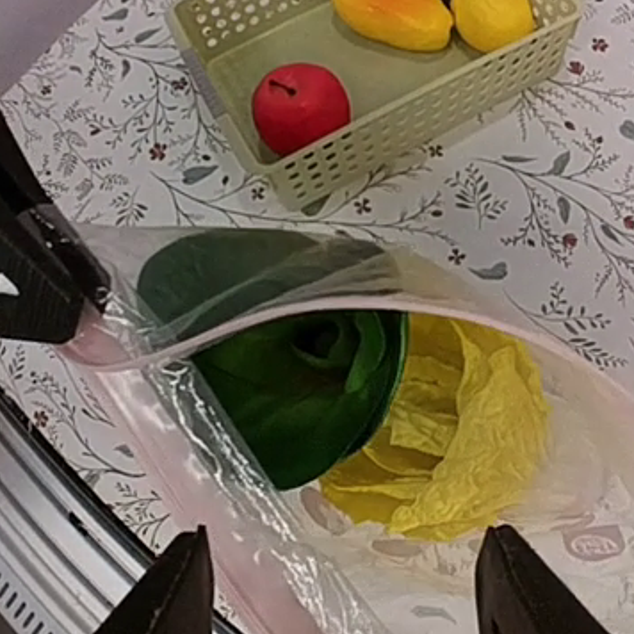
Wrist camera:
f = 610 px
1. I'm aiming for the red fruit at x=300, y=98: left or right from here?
left
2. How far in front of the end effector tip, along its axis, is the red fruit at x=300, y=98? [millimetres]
380
